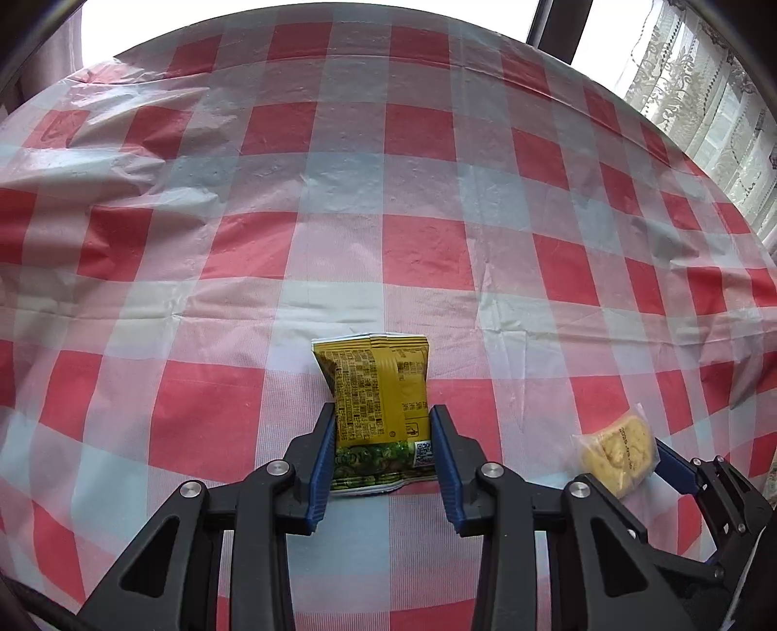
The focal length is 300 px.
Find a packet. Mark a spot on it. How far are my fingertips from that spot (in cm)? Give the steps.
Where the fingertips would meet: at (382, 413), depth ~ 13.1 cm
Packet: at (373, 373), depth ~ 11.5 cm
Ahead = object depth - fingertip depth = 11.5 - 13.1 = -1.6 cm
Right of the fingertips ~ -0.3 cm
Down from the fingertips ~ -2.0 cm
Distance = sqrt(ahead**2 + right**2 + down**2) = sqrt((-1.6)**2 + (-0.3)**2 + (-2.0)**2) = 2.6 cm
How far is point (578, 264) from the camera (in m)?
0.194
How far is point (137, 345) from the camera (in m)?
0.126
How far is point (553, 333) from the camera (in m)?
0.168
